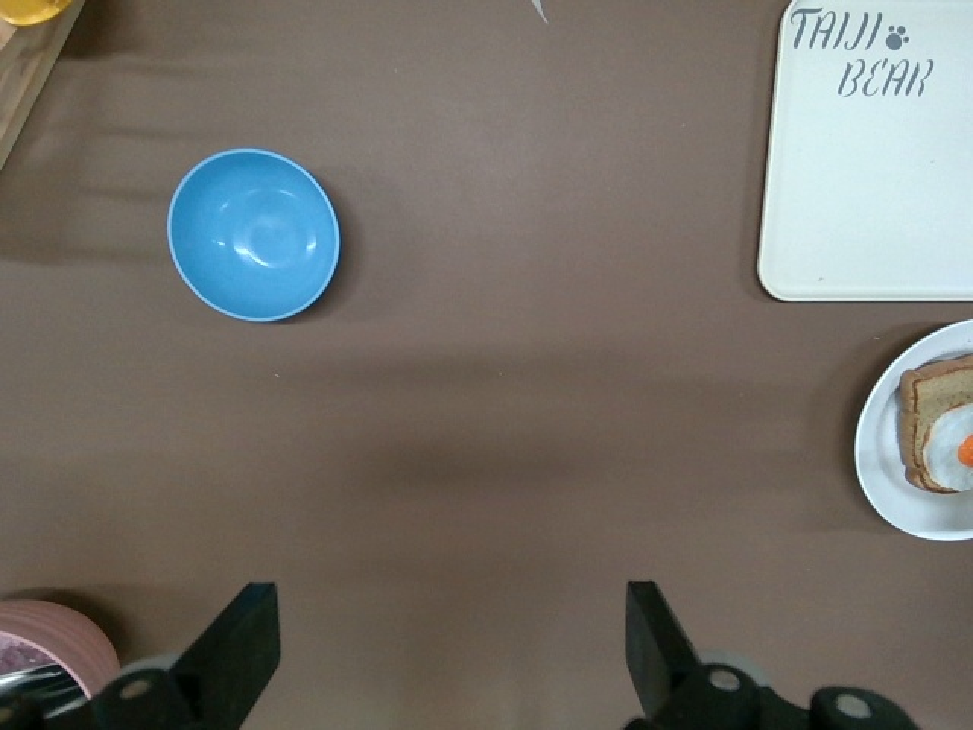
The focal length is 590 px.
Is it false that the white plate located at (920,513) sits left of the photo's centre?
yes
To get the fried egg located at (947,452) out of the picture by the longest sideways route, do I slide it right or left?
left
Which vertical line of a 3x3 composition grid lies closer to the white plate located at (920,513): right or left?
right
